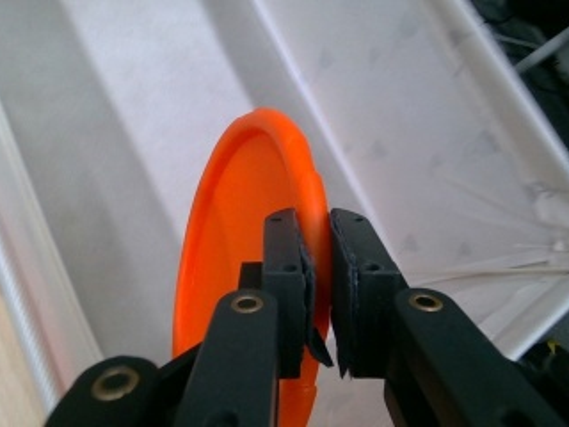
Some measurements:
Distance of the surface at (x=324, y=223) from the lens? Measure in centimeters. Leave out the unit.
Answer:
10.8
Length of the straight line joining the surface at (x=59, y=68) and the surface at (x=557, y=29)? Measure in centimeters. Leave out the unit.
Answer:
182.1
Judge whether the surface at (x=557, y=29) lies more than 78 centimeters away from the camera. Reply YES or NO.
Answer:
YES
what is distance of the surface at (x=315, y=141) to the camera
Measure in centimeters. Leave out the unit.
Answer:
39.5
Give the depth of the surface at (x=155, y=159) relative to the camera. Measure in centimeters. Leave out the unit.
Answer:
33.5
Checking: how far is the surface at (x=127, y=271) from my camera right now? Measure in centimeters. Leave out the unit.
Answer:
30.4
